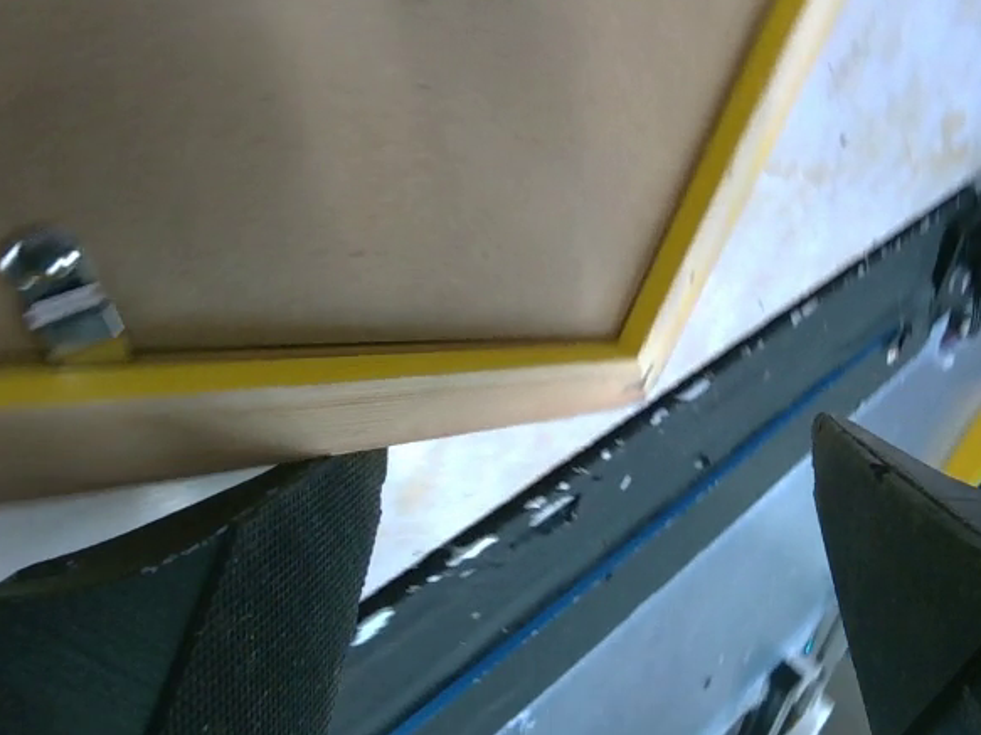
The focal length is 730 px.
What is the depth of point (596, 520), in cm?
24.7
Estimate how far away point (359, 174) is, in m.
0.113
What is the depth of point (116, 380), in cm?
9.7
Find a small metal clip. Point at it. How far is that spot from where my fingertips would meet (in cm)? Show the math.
Where the fingertips would meet: at (599, 432), depth ≈ 14.9 cm
Small metal clip: at (44, 266), depth ≈ 8.8 cm
Ahead = object depth - fingertip depth = 8.8 - 14.9 = -6.1 cm
Right of the fingertips ≈ -6.8 cm
Down from the fingertips ≈ -2.8 cm
Straight-line distance = √(ahead² + right² + down²) = √((-6.1)² + (-6.8)² + (-2.8)²) = 9.6 cm
